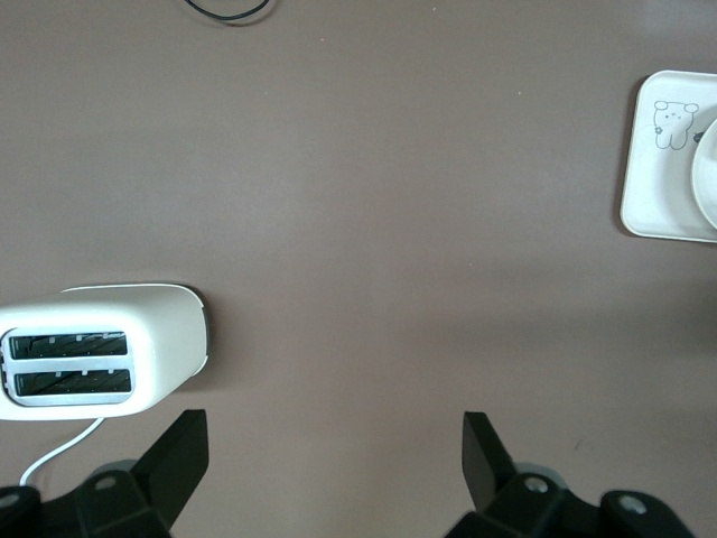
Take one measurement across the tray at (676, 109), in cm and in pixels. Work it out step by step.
Actual size: about 22.4 cm
Edges: (668, 71), (668, 238)
Size in pixels = 238 - 71 = 167 px
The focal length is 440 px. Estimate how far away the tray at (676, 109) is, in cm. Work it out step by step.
Depth = focal length * actual size / size in pixels = 440 * 22.4 / 167 = 59.0 cm
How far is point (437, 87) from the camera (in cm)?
58.6
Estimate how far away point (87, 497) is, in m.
0.100
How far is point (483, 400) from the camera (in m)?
0.628
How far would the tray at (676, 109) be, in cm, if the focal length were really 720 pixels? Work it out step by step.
Depth = focal length * actual size / size in pixels = 720 * 22.4 / 167 = 96.6 cm
